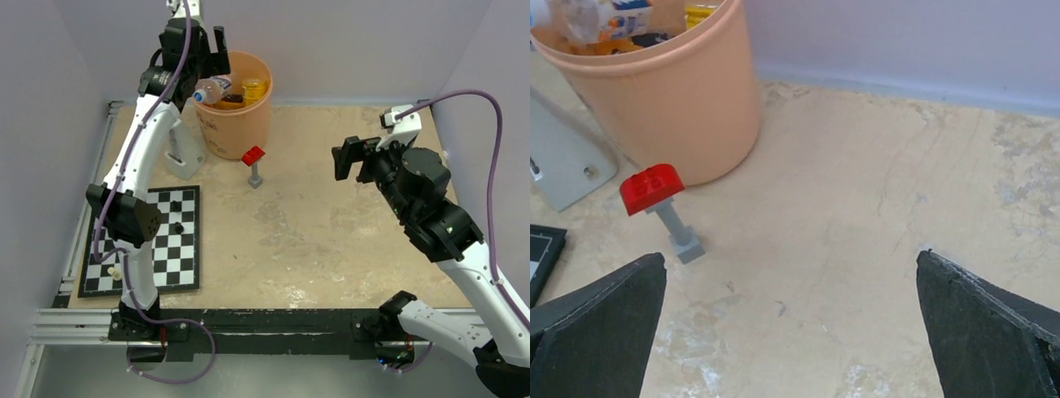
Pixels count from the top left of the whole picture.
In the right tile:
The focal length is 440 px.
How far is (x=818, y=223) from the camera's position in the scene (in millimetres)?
572

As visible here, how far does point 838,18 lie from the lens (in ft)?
2.079

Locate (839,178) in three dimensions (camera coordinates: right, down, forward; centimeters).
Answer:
(6.2, -2.8, 60.8)

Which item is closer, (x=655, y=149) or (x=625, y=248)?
(x=655, y=149)

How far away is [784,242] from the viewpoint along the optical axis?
0.562 meters

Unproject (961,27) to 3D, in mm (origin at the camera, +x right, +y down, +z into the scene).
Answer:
(226, -232, 596)

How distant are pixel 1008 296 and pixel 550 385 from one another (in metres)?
0.098

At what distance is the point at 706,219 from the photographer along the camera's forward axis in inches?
23.23

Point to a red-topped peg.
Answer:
(651, 188)

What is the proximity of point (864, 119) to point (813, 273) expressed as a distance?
0.261 meters

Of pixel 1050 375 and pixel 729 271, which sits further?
pixel 729 271

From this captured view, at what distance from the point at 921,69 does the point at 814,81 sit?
16.7 centimetres

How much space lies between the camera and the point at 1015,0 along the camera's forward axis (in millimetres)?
546

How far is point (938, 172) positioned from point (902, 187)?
0.178ft

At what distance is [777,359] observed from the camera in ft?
1.587

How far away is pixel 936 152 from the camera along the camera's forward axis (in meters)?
0.618

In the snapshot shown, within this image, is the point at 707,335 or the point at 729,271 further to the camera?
the point at 729,271

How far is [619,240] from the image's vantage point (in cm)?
58.4
